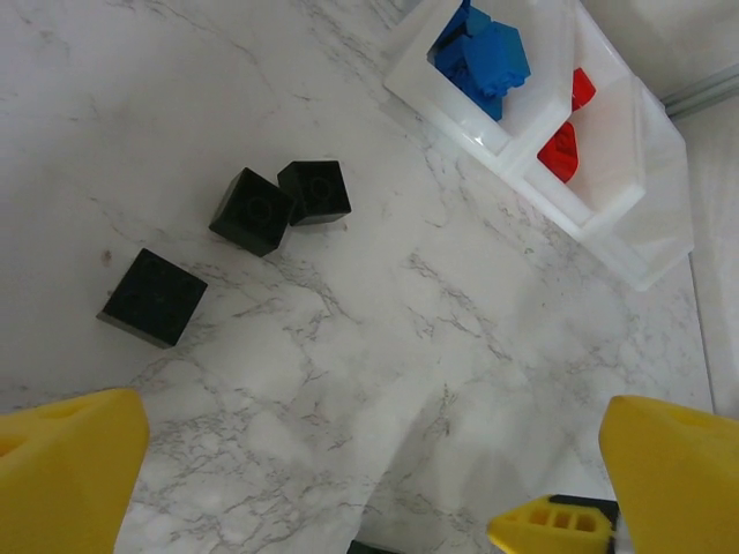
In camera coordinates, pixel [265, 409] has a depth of 23.0cm.
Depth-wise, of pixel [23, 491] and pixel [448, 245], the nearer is pixel [23, 491].
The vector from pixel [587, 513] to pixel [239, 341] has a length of 19.6cm.
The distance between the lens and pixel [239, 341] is 23.0cm.
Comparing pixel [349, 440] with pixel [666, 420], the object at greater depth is pixel [349, 440].
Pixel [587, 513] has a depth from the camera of 22.6cm.
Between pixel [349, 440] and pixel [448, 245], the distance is 16.3cm.
